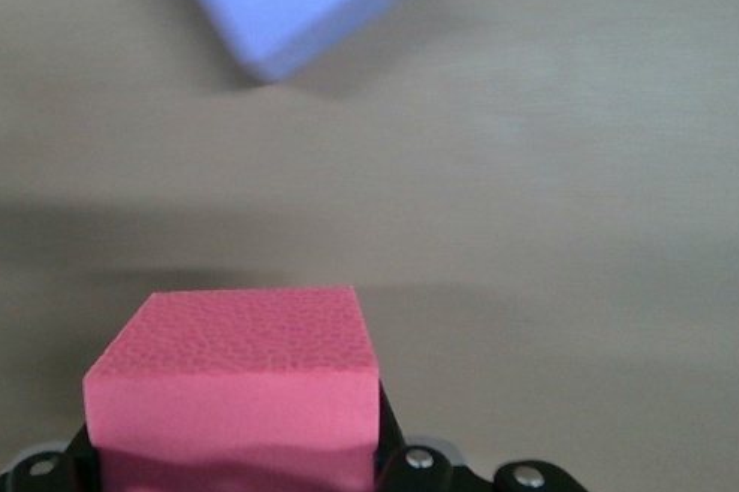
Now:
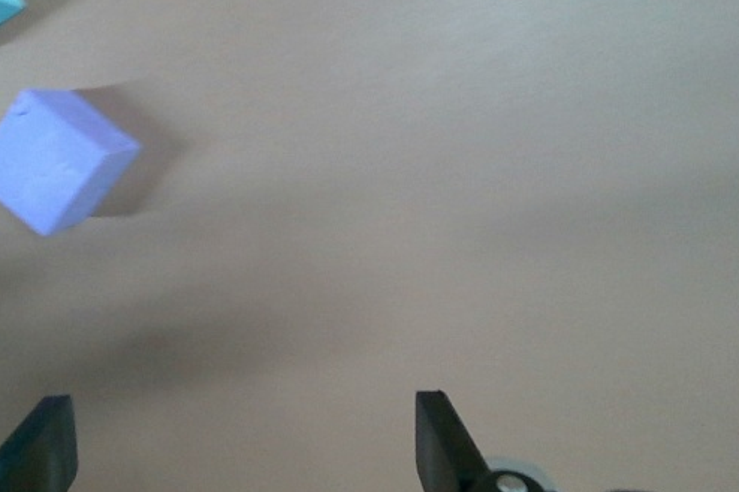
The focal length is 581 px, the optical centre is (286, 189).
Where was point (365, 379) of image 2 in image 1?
[602, 435]
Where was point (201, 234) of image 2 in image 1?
[436, 153]
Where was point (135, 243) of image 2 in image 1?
[334, 137]
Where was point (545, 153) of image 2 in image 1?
out of view
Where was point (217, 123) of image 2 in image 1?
[515, 1]
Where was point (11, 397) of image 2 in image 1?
[71, 307]
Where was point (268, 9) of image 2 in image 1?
out of view
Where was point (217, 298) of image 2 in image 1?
[427, 253]
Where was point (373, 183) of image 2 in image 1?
[712, 153]
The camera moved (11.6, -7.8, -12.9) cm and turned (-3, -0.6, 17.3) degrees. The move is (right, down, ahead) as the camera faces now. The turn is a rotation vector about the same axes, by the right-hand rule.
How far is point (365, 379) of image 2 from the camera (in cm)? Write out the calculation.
In image 1: (602, 435)
Lens distortion: small
Corrected for the turn = (602, 435) rotated by (3, 0.6, -17.3) degrees = (659, 298)
Parallax in x = 659 - 365 = 294 px
Pixels from centre = 659 - 286 = 373 px
Depth = (focal length × move right - pixels from centre × move ahead) / parallax = (581 × 11.6 - 373 × (-12.9)) / 294 = (6739.6 - (-4811.7)) / 294 = 11551.3 / 294 = 39.3 cm
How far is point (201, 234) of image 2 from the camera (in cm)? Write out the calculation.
In image 1: (436, 153)
Lens distortion: small
Corrected for the turn = (436, 153) rotated by (3, 0.6, -17.3) degrees = (421, 78)
Parallax in x = 421 - 201 = 220 px
Pixels from centre = 421 - 286 = 135 px
Depth = (focal length × move right - pixels from centre × move ahead) / parallax = (581 × 11.6 - 135 × (-12.9)) / 220 = (6739.6 - (-1741.5)) / 220 = 8481.1 / 220 = 38.6 cm
